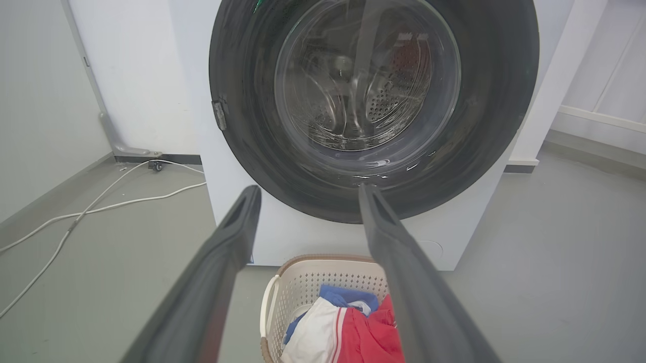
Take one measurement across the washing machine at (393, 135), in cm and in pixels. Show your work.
Actual size ≈ 53.8 cm
Opposite edges: (198, 135), (516, 135)
Apparent size = 516 − 198 = 318 px
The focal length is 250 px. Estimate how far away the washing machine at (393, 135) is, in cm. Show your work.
Distance = focal length × actual size / apparent size = 250 × 53.8 / 318 = 42.3 cm
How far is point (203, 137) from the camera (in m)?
0.457
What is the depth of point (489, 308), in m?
0.594
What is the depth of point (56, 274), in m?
0.638
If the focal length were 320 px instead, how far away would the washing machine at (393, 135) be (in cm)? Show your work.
Distance = focal length × actual size / apparent size = 320 × 53.8 / 318 = 54.1 cm
